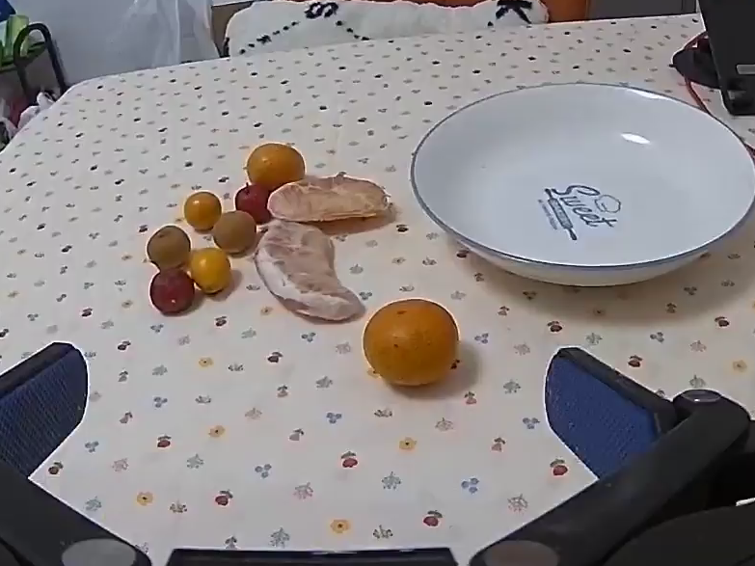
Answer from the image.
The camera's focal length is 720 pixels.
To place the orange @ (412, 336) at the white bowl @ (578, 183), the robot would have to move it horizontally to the right in the image.
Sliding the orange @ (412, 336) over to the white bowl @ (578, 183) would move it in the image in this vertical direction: up.
